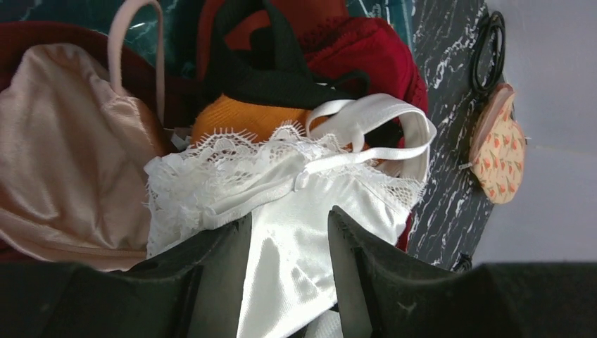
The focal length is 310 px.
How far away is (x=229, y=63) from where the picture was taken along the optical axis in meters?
0.14

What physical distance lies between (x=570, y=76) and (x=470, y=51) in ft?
0.90

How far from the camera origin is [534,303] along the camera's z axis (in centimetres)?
3.1

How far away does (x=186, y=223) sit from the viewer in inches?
4.43

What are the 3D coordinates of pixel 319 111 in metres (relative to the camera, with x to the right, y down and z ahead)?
(0.013, -0.030, 0.149)

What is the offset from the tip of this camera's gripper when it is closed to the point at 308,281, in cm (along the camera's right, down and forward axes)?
(1.0, 4.1, 1.5)

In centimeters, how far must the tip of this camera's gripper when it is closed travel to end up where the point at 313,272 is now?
4.3

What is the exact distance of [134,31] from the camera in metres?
0.20

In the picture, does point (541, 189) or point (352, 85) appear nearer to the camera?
point (352, 85)

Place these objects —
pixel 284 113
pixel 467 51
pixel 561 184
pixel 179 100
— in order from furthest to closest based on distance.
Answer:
1. pixel 561 184
2. pixel 467 51
3. pixel 179 100
4. pixel 284 113

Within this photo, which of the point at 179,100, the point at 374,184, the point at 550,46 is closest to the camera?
the point at 374,184

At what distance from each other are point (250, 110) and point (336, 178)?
5.6 cm

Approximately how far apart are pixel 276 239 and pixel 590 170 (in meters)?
1.00

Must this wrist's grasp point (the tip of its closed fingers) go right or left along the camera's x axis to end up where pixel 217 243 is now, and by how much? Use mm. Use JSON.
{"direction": "left", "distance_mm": 20}

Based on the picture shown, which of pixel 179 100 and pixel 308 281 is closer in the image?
pixel 308 281

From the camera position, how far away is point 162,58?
0.18m

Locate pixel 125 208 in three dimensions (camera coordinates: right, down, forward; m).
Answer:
(-0.102, 0.022, 0.184)

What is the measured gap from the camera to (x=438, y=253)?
2.088 feet

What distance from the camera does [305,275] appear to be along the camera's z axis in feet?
0.54

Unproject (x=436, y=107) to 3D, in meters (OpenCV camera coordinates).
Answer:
(0.229, -0.103, 0.485)

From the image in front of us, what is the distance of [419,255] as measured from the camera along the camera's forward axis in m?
0.57

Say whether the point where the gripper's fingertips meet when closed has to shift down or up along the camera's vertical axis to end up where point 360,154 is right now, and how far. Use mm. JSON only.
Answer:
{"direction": "up", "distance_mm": 26}

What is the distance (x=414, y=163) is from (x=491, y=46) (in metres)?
0.56

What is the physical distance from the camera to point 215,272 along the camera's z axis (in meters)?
0.08

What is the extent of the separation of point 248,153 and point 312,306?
9.5 centimetres

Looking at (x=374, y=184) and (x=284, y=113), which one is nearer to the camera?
(x=284, y=113)

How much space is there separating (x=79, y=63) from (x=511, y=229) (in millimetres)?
999
